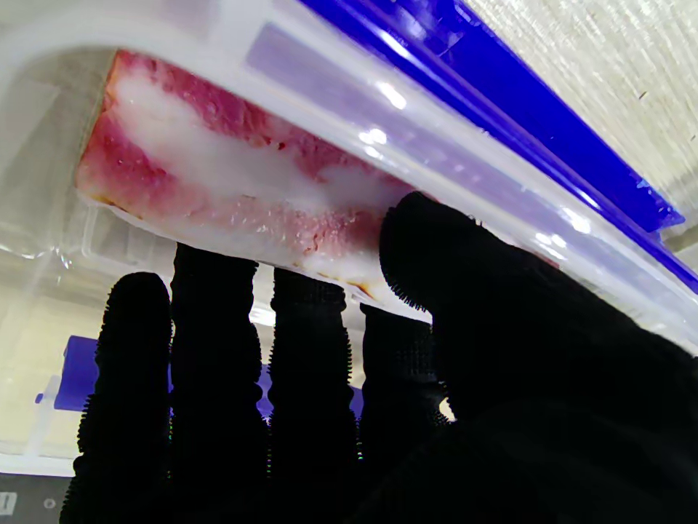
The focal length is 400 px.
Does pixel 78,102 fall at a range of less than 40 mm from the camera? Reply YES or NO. NO
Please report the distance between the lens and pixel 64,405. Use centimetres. roughly 11.8 cm
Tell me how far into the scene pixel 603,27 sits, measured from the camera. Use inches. roughly 4.3 in
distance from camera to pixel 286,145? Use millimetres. roughly 90 mm
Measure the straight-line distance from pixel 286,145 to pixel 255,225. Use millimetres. roughly 20 mm
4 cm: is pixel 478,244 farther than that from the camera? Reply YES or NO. YES
